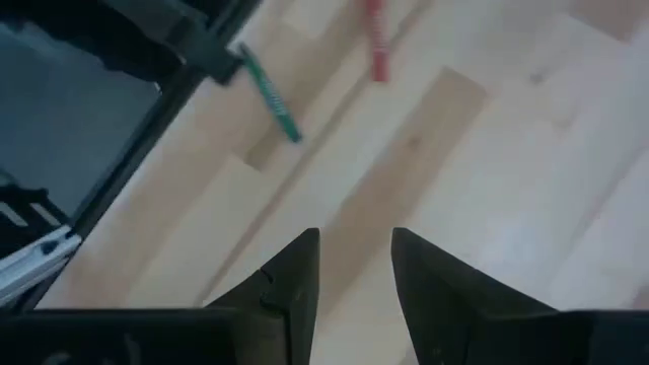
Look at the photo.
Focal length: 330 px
From fingertips to the red marker, what's the distance? In centimeters, please. Round it. Digits only.
Answer:
17
